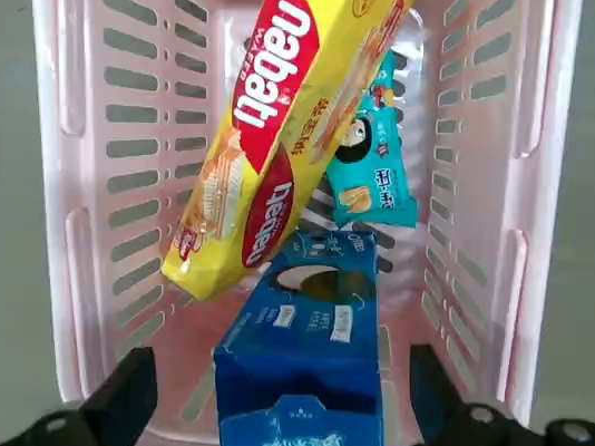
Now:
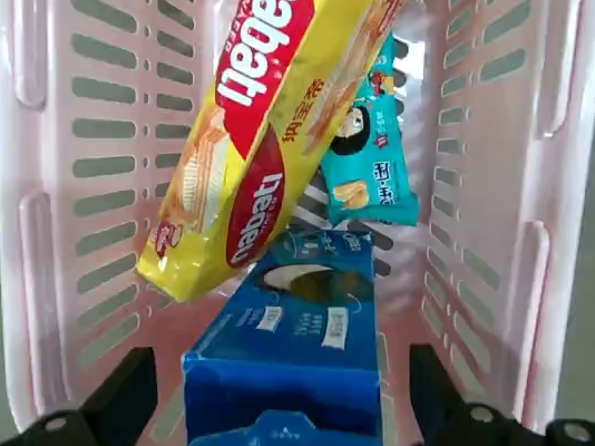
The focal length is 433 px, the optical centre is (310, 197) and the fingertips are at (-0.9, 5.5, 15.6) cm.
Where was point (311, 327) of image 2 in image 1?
[320, 323]
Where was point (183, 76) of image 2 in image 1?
[197, 91]
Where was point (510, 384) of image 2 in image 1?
[495, 369]
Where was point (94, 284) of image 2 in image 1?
[126, 286]
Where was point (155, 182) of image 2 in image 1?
[175, 191]
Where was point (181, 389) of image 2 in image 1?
[209, 378]
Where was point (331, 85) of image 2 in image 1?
[335, 103]
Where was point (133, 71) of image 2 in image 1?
[155, 93]
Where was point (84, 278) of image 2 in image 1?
[118, 280]
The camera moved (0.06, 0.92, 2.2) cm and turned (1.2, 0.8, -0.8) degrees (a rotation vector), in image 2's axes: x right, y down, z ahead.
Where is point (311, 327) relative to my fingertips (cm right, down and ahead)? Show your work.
In image 1: (320, 323)
Lens distortion: small
Corrected for the turn = (320, 323) rotated by (-1.2, -0.8, 0.8) degrees = (312, 333)
Parallax in y = 333 - 327 = 6 px, too small to triangulate
Depth: about 14.8 cm
Right of the camera = (x - centre x) * depth / focal length = (311 - 310) * 14.8 / 433 = 0.0 cm
Down from the camera = (y - centre y) * depth / focal length = (327 - 197) * 14.8 / 433 = 4.4 cm
From the fingertips = (right, down, depth) - fingertips = (0.0, 4.4, 14.8) - (-0.9, 5.5, 15.6) = (0.9, -1.1, -0.8) cm
Between the fingers? maybe
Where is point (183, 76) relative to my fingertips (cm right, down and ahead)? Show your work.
In image 1: (197, 91)
Lens distortion: small
Corrected for the turn = (197, 91) rotated by (-1.2, -0.8, 0.8) degrees = (193, 99)
Parallax in y = 99 - 76 = 23 px
Pixels from centre = 99 - 197 = -98 px
Depth = (focal length * move down - pixels from centre * move ahead) / parallax = (433 * 0.92 - (-98) * 2.2) / 23 = (398.36 - (-215.6)) / 23 = 613.96 / 23 = 26.7 cm
Right of the camera = (x - centre x) * depth / focal length = (183 - 310) * 26.7 / 433 = -7.8 cm
Down from the camera = (y - centre y) * depth / focal length = (76 - 197) * 26.7 / 433 = -7.5 cm
From the fingertips = (right, down, depth) - fingertips = (-7.8, -7.5, 26.7) - (-0.9, 5.5, 15.6) = (-6.9, -13.0, 11.1) cm
Between the fingers? no
